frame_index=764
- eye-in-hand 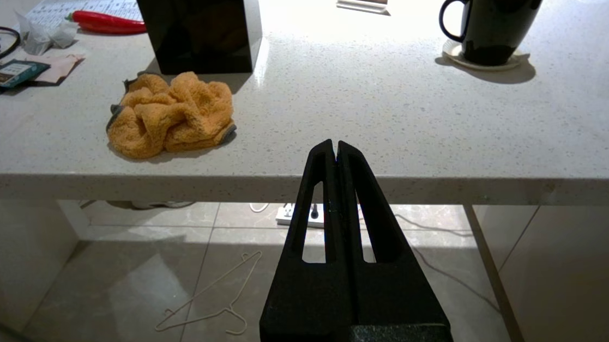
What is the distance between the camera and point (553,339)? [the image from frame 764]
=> 96.1 cm.
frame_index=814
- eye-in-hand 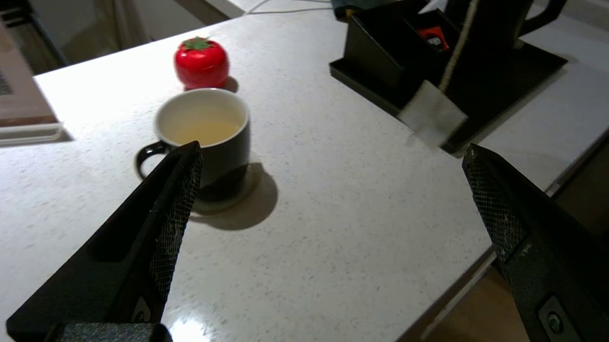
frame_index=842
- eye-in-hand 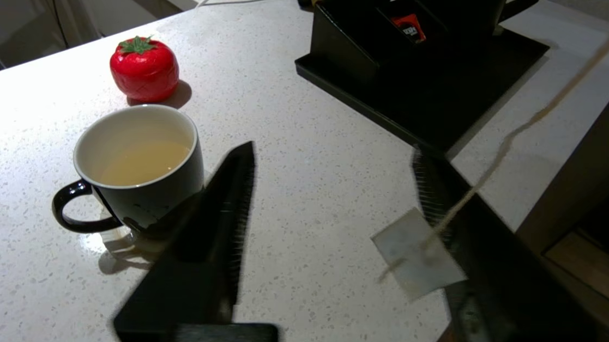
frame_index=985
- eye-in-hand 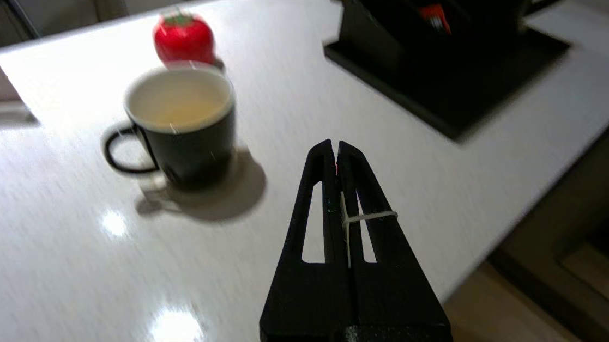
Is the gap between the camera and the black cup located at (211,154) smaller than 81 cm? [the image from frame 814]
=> Yes.
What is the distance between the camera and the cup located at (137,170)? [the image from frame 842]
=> 30.8 cm.
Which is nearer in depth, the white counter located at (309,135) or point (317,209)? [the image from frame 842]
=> Point (317,209).
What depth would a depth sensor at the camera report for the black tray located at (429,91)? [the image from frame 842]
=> 50.0 cm.
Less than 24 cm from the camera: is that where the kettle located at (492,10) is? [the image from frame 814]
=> No.
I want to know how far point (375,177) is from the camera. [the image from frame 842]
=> 39.8 cm.
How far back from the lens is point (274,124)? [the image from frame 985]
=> 44.0 cm.
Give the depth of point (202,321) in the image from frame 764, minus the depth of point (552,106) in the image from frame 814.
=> 60.6 cm.
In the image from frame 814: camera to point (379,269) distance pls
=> 35.3 cm.
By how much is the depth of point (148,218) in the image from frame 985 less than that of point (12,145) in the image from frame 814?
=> 10.2 cm.
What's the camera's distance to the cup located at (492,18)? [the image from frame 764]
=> 44.5 cm.
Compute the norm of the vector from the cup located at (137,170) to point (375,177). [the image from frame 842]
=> 24.3 cm.
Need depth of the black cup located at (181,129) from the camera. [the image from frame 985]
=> 28.6 cm.
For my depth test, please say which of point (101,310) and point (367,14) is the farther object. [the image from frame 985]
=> Point (367,14).
